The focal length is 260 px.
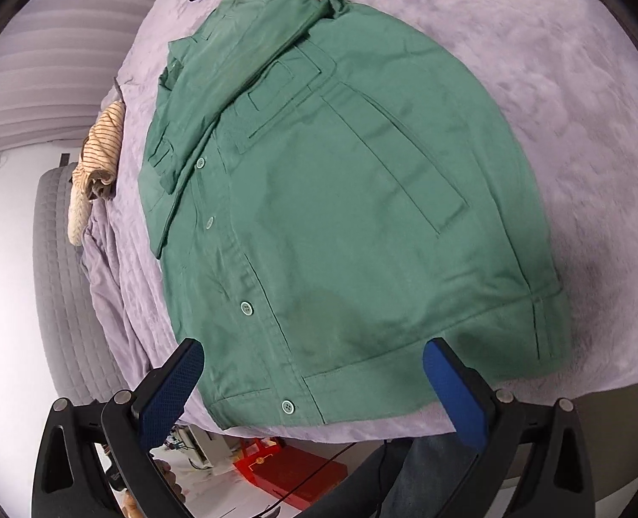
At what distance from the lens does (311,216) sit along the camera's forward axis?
7.28 inches

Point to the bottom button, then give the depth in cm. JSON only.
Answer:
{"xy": [287, 406], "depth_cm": 22.8}

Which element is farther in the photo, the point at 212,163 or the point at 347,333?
the point at 212,163

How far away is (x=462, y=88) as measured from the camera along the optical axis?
0.108 m

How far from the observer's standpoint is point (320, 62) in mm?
185

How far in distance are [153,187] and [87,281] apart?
1.103m

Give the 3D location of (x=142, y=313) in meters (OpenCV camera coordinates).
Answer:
(-0.505, 0.154, 0.615)

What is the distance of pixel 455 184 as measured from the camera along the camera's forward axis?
0.391 feet

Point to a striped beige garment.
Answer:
[96,163]

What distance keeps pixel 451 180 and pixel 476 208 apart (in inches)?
0.79

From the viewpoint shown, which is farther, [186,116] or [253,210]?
[186,116]

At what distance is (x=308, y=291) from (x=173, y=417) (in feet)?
0.452

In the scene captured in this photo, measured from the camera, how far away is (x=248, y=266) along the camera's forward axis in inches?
9.31

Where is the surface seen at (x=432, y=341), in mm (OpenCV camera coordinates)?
(49, 35, 101)

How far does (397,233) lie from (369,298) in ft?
0.147

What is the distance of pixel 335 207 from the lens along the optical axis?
0.170 meters

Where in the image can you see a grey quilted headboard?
[56, 283]

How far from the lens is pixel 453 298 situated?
123 mm

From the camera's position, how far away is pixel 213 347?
0.305 meters

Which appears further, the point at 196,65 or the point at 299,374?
the point at 196,65
